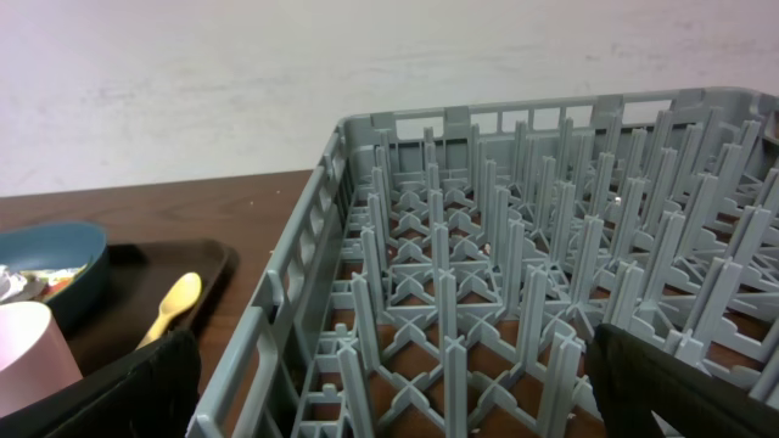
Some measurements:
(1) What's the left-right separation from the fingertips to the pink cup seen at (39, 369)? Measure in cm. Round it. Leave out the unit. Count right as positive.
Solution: -21
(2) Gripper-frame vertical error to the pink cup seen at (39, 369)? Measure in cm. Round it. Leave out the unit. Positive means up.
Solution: -11
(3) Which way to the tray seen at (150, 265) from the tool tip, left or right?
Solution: left
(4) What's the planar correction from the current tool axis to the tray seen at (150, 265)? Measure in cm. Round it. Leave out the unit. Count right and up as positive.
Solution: -26, -16
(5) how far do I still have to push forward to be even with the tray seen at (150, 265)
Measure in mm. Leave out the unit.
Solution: 299
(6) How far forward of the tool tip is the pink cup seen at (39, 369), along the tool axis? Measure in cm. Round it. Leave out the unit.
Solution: 10
